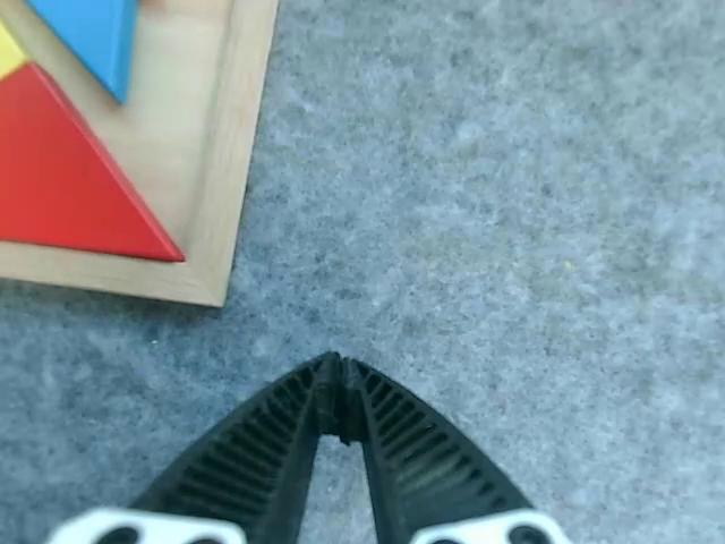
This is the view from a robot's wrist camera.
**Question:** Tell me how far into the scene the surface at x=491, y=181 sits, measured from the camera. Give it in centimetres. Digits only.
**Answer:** 14.5

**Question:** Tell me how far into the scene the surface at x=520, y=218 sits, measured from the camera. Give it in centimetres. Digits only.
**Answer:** 14.4

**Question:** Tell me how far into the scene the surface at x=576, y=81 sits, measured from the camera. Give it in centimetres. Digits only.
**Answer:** 15.0

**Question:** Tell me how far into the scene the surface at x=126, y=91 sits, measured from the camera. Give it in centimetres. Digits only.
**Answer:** 14.1

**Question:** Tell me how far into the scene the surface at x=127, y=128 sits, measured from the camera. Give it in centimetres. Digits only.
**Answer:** 14.2

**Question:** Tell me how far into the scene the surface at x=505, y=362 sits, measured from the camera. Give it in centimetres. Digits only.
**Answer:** 13.8

